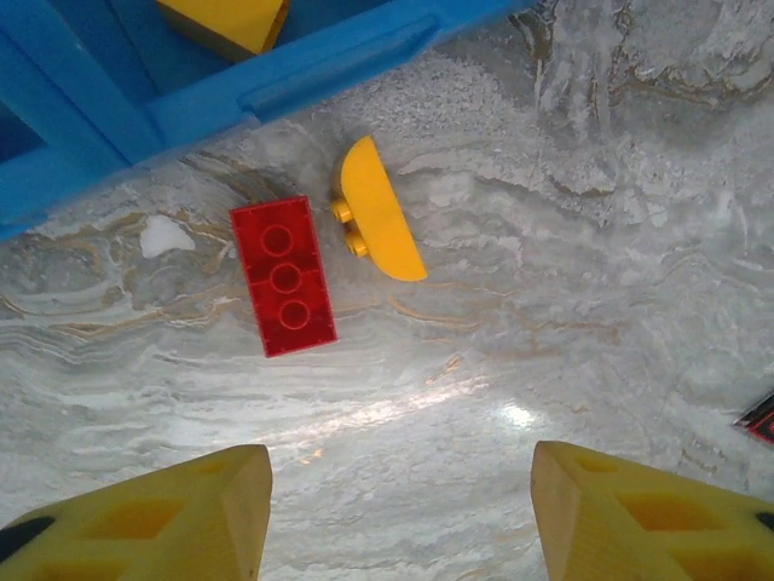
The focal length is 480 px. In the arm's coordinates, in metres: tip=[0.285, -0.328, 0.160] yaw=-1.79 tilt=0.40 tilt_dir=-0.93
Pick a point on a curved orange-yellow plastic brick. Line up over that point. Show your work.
Curved orange-yellow plastic brick: at (367, 206)
Going straight down, the gripper lands at: (325, 333)
Offset right in the picture ≈ 0.017 m
Offset up in the picture ≈ 0.054 m
Picture right, in the arm's axes = (cos(yaw), sin(yaw)) = (cos(-1.79), sin(-1.79)) = (-0.217, -0.976)
Picture up, in the arm's axes = (-sin(yaw), cos(yaw)) = (0.976, -0.217)
Move = offset right * picture right + offset up * picture up = 0.017 * (-0.217, -0.976) + 0.054 * (0.976, -0.217) = (0.049, -0.028) m
New position = tip + move = (0.285, -0.328) + (0.049, -0.028) = (0.334, -0.356) m
Distance to move = sqrt(0.049^2 + (-0.028)^2) = 0.056 m
Already lined up (within 0.02 m)? 0.056 >= 0.02, so no
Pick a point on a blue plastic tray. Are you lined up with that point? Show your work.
Blue plastic tray: at (105, 91)
Going straight down, the gripper lands at: (325, 333)
Offset right in the picture ≈ -0.062 m
Offset up in the picture ≈ 0.082 m
Picture right, in the arm's axes = (cos(yaw), sin(yaw)) = (cos(-1.79), sin(-1.79)) = (-0.217, -0.976)
Picture up, in the arm's axes = (-sin(yaw), cos(yaw)) = (0.976, -0.217)
Move = offset right * picture right + offset up * picture up = -0.062 * (-0.217, -0.976) + 0.082 * (0.976, -0.217) = (0.093, 0.043) m
New position = tip + move = (0.285, -0.328) + (0.093, 0.043) = (0.378, -0.285) m
Distance to move = sqrt(0.093^2 + 0.043^2) = 0.102 m
Lined up (within 0.02 m)? 0.102 >= 0.02, so no
